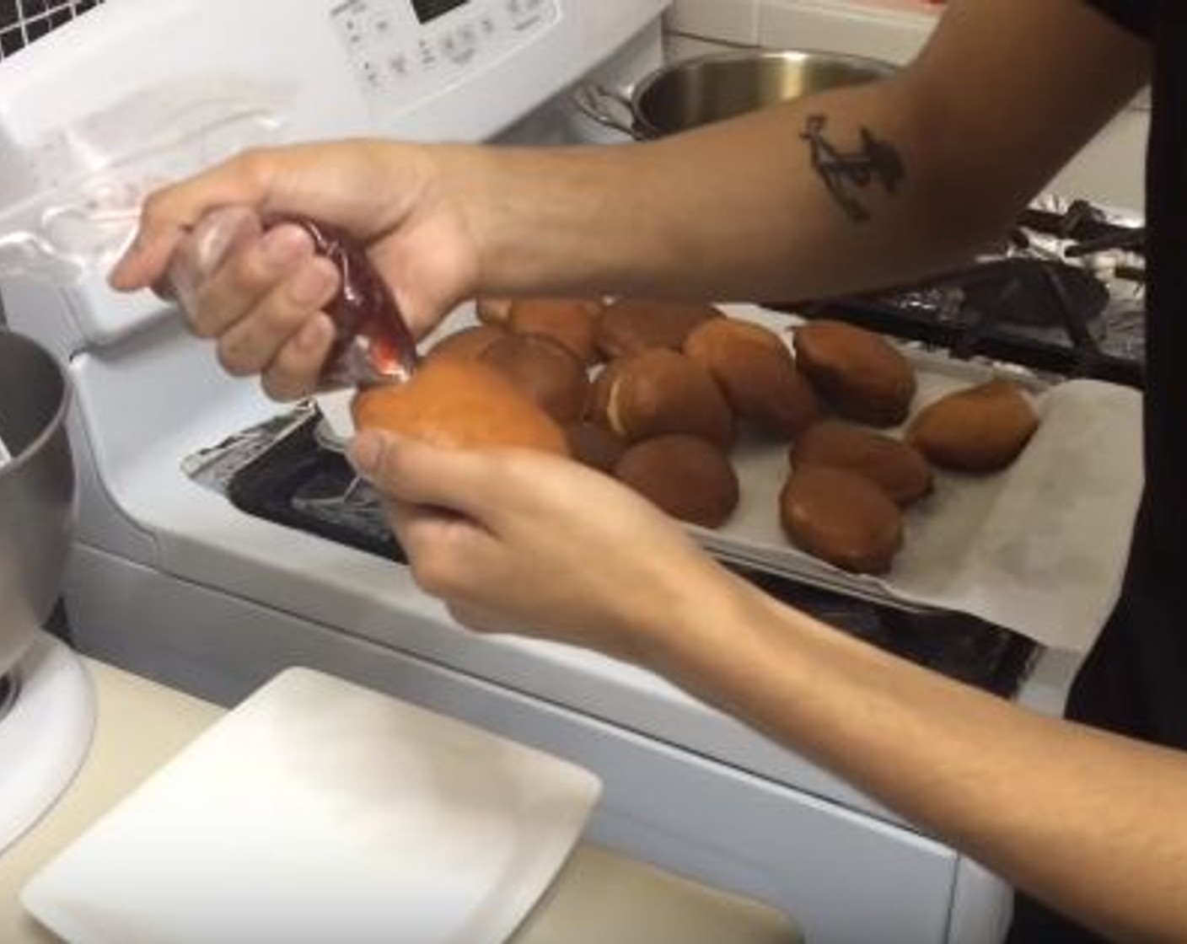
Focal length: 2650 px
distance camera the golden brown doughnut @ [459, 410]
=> 117.4 cm
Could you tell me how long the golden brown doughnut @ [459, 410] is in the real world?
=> 9.2 cm
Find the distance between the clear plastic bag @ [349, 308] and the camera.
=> 119.6 cm
